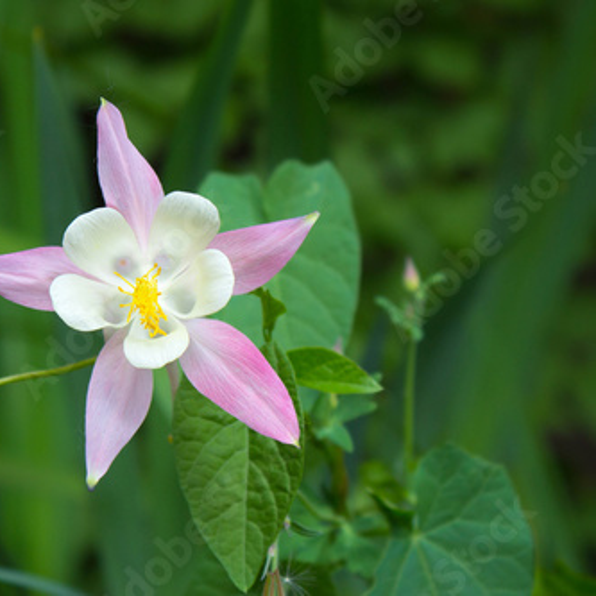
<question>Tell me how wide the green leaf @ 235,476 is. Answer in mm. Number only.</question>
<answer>21</answer>
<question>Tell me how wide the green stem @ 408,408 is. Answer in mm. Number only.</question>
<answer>2</answer>
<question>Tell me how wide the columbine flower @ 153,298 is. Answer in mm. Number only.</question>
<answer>69</answer>
